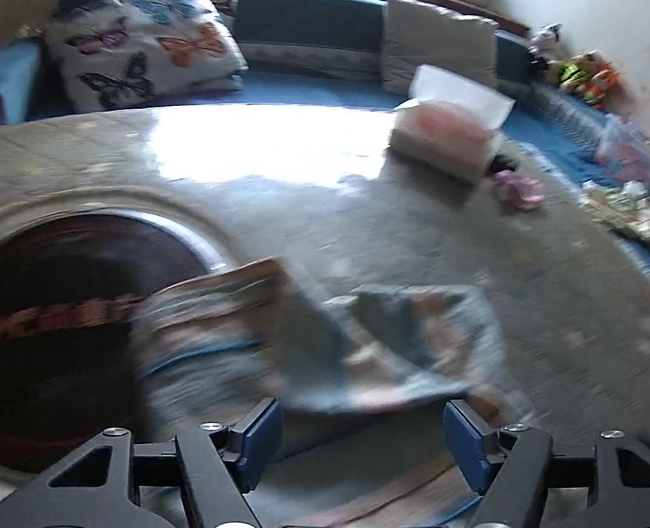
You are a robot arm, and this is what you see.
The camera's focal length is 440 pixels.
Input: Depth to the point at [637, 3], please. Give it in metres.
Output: 1.48 m
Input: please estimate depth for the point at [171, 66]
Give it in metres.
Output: 1.28 m
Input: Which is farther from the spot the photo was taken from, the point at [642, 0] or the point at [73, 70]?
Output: the point at [642, 0]
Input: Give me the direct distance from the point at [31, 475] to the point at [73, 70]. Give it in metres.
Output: 1.39 m
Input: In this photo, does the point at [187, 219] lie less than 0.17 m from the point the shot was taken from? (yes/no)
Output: no
